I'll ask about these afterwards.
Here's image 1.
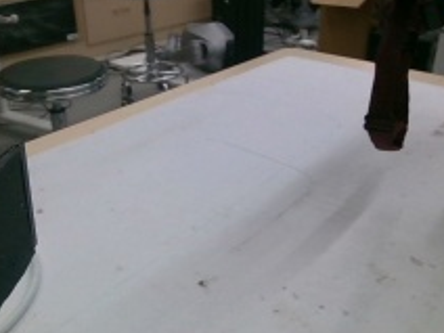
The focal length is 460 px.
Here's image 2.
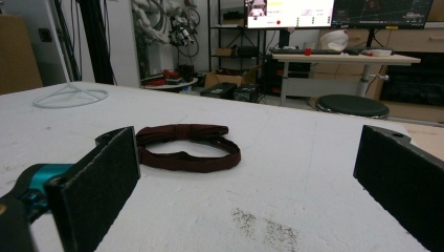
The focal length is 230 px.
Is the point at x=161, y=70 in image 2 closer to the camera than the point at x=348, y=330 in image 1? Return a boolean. false
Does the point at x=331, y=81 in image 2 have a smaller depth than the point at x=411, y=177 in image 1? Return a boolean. false
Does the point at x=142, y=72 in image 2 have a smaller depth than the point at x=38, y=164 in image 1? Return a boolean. false
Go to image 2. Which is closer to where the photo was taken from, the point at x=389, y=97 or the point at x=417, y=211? the point at x=417, y=211
